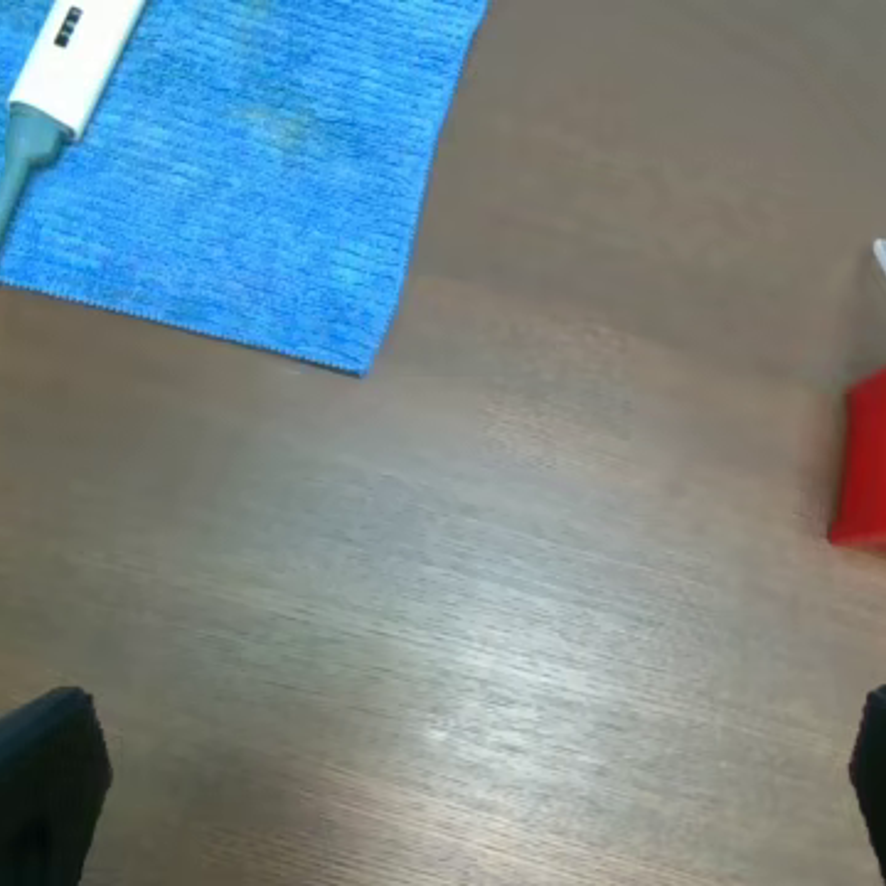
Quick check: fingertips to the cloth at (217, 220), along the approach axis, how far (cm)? 29.2
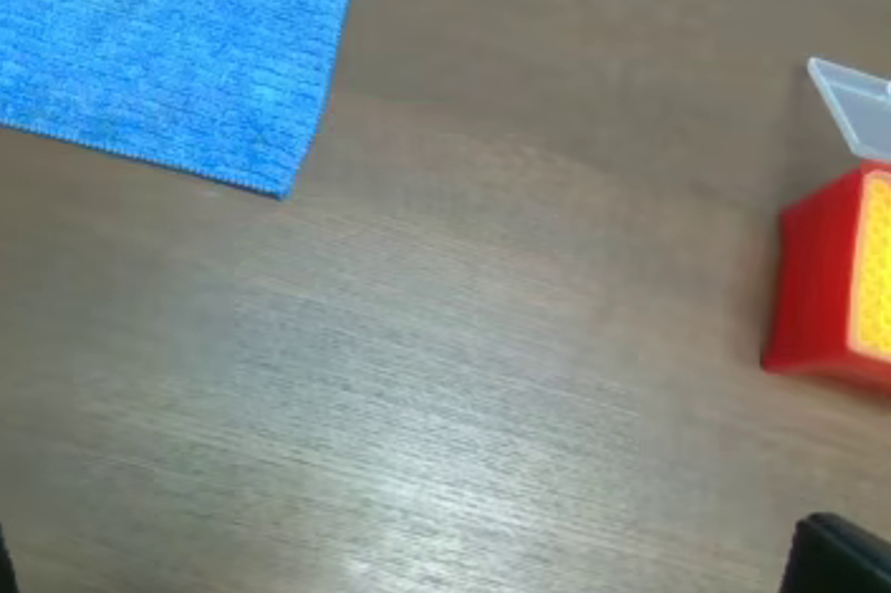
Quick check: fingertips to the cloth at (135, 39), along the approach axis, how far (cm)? 29.1
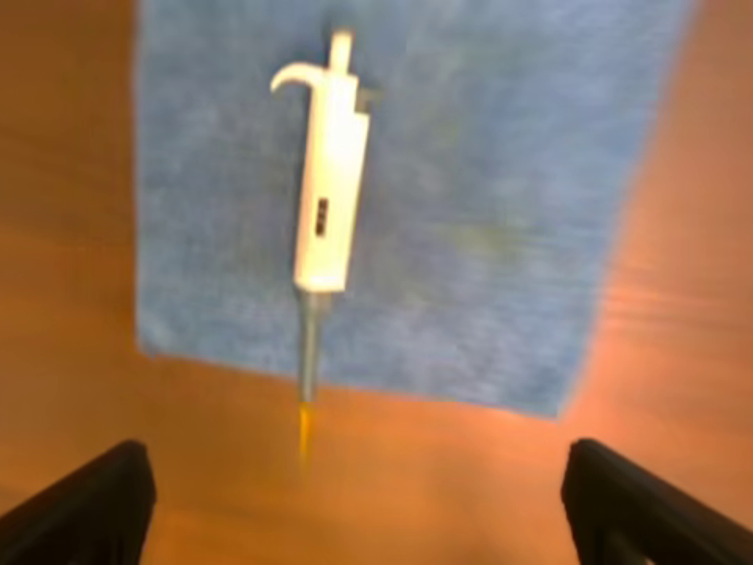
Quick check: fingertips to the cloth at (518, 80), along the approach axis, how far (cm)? 24.2
